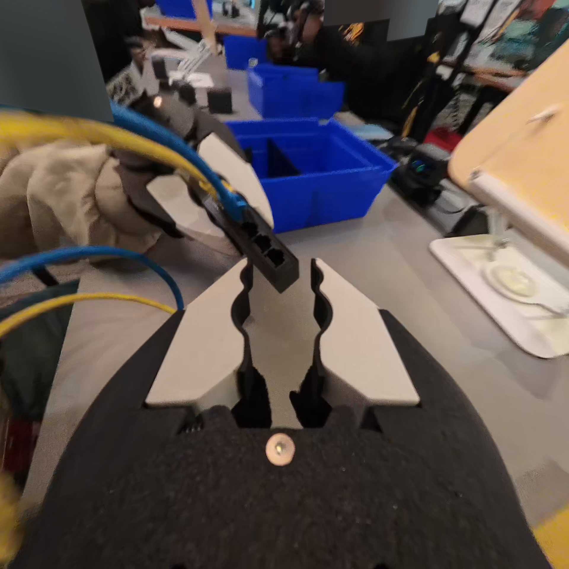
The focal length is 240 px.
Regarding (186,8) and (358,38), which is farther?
(186,8)

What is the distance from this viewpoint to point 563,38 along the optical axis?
12.895 ft

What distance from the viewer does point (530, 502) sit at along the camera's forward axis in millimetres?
208

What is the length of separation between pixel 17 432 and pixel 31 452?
0.096 feet

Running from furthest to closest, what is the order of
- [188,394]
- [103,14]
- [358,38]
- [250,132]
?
[358,38] → [250,132] → [103,14] → [188,394]

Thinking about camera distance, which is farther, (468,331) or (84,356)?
(468,331)

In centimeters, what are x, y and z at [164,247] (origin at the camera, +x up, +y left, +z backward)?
(5.5, 18.0, -35.7)

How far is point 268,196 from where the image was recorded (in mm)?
330

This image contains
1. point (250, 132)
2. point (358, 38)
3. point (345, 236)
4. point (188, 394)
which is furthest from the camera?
point (358, 38)

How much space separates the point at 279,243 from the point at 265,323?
5.95 inches

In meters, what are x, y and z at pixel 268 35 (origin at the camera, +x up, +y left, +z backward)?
(1.053, 0.068, -1.010)

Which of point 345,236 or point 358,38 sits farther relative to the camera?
point 358,38

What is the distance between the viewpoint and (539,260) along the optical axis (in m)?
0.428

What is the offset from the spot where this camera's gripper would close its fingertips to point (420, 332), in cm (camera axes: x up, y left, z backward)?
(-7.7, -17.6, -15.6)

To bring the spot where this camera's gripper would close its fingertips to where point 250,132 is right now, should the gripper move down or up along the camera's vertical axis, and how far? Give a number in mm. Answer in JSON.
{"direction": "up", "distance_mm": 271}

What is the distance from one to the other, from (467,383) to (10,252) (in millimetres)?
587

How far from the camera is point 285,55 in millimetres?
1024

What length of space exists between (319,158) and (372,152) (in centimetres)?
15.5

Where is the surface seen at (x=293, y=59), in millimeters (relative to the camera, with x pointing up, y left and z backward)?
(964, -37, -1023)

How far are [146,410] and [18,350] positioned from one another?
41.0 cm

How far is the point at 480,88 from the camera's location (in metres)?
2.955

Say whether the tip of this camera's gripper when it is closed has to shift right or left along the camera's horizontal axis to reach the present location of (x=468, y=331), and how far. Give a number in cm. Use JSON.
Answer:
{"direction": "right", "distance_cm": 24.4}

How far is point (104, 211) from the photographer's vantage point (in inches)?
10.70

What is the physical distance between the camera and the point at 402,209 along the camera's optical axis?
0.495 metres

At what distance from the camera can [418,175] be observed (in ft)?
1.678

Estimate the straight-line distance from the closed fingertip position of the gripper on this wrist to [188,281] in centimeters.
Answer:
21.3
